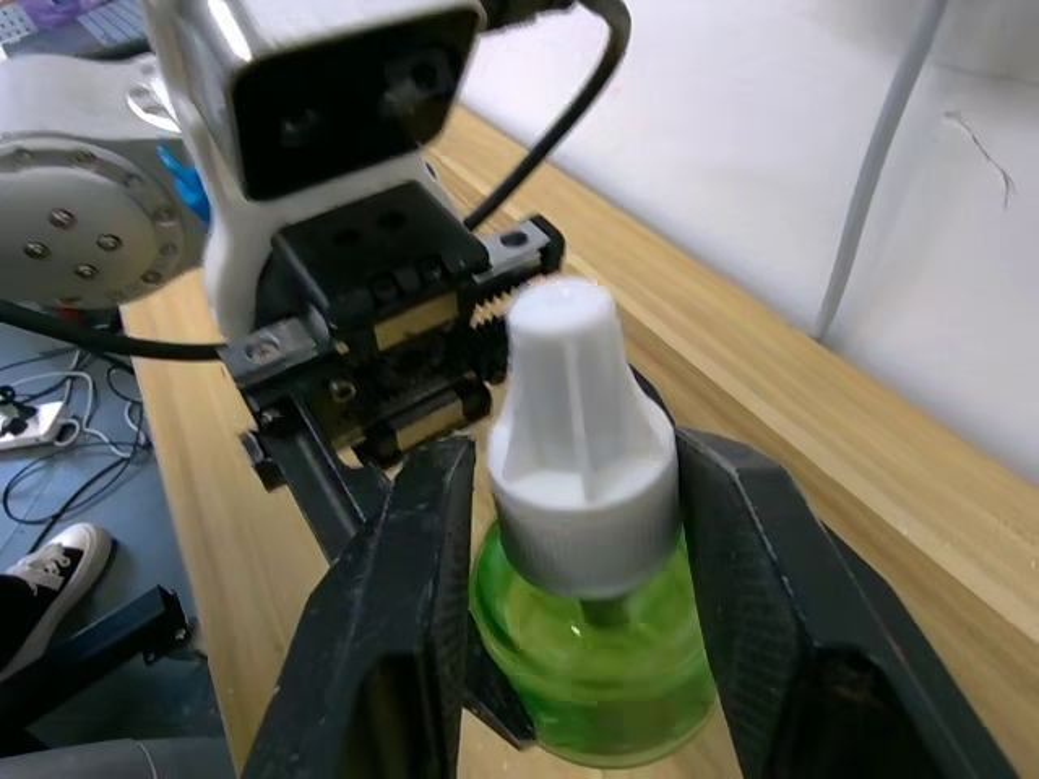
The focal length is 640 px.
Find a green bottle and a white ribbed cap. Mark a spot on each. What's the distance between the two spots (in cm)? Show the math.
Green bottle: at (582, 604), depth ≈ 9.5 cm
White ribbed cap: at (582, 461), depth ≈ 8.1 cm
Difference across the image ≈ 2.3 cm
Depth difference = 9.5 - 8.1 = 1.4 cm
Total distance = √(difference across the image² + depth difference²) = √(2.3² + 1.4²) = 2.7 cm
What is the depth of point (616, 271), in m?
0.349
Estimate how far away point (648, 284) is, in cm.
33.7
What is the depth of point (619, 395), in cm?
8.1
